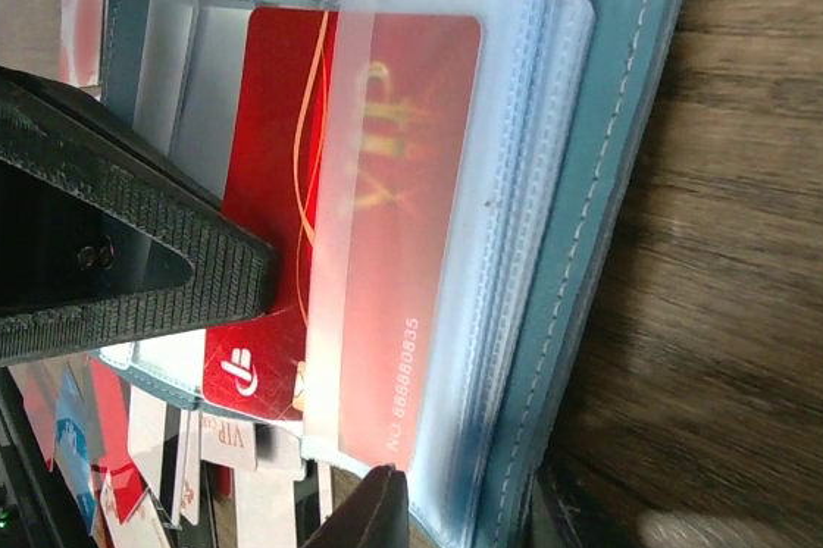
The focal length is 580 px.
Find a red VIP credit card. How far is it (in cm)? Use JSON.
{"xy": [252, 356], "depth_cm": 12.4}
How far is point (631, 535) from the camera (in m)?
0.09
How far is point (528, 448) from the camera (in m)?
0.09
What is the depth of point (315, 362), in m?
0.12
